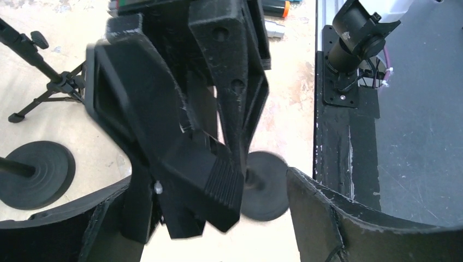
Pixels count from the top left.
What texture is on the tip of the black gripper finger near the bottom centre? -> Fine parallel ridges
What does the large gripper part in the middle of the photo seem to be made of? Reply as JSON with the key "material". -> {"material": "black plastic"}
Along the approach axis, how far is the spot at pixel [49, 84] ahead of the jaws? -> 21.7 cm
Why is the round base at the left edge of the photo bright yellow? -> The round base at the left edge is black, not yellow.
From the jaws, how far left or right is the spot at pixel [49, 84]? -> left: 28.1 cm
